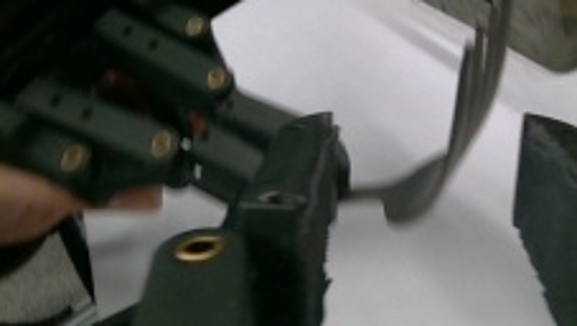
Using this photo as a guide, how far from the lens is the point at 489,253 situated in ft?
0.71

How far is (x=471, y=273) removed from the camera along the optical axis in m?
0.22

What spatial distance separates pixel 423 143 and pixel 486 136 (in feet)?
0.11

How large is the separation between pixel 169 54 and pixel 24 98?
4.2cm

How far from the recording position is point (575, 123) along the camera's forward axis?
0.23m

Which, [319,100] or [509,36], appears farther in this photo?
[319,100]

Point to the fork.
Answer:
[456, 136]

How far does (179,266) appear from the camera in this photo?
0.241 ft

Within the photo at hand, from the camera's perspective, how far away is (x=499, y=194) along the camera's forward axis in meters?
0.23

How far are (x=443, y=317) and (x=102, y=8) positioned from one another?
6.49 inches

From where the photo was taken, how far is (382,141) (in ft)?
0.95

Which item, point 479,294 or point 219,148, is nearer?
point 219,148

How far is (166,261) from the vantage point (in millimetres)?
75

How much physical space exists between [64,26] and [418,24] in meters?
0.23

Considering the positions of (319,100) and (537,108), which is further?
(319,100)

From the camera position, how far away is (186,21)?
18.5 centimetres

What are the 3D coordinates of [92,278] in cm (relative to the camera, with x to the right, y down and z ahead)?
(-11.0, 6.5, 34.0)

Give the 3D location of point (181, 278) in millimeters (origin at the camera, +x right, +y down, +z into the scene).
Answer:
(-13, 14, 71)
